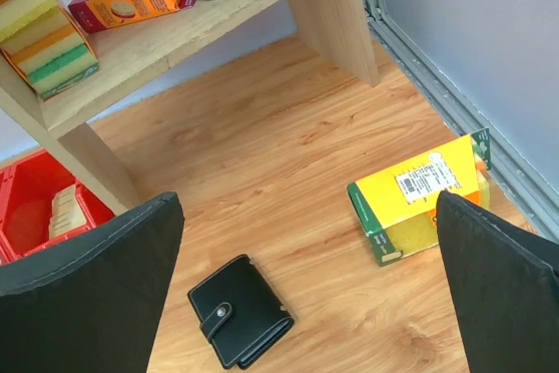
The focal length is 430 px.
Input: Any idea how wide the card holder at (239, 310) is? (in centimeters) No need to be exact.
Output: 8 centimeters
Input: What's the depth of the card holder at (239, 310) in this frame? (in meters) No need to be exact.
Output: 0.45 meters
